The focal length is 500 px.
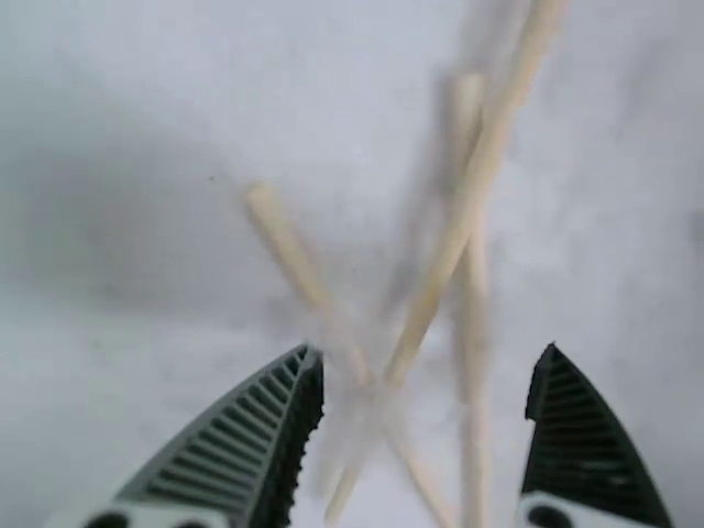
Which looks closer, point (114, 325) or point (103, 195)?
point (103, 195)

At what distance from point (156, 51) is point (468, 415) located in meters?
0.132

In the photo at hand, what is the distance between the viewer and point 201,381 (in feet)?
0.480

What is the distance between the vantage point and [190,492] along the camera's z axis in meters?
0.083

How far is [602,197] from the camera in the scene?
4.63 inches

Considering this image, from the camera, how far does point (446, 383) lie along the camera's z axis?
151 mm

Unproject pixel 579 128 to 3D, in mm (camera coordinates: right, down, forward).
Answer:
(49, -30, 108)

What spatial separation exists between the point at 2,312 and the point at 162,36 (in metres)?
0.086

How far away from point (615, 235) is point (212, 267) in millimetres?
101

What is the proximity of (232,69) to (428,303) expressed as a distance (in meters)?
0.074

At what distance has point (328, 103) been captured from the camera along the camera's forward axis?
104 mm

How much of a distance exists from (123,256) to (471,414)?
11.2 centimetres

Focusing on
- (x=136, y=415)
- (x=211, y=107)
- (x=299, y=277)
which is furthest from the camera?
(x=136, y=415)

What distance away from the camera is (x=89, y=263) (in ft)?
0.404

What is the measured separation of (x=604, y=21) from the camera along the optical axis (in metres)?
0.097

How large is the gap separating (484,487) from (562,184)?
12.0 cm

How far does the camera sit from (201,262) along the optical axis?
0.407 ft

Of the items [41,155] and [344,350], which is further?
[344,350]

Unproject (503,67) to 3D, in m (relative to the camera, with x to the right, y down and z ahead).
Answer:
(0.030, -0.040, 0.101)

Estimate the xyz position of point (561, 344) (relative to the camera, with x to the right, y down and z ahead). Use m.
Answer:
(0.060, 0.023, 0.143)

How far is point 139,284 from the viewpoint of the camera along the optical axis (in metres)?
0.127

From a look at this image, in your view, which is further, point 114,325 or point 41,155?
point 114,325

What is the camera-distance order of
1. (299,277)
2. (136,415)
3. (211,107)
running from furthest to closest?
(136,415)
(299,277)
(211,107)
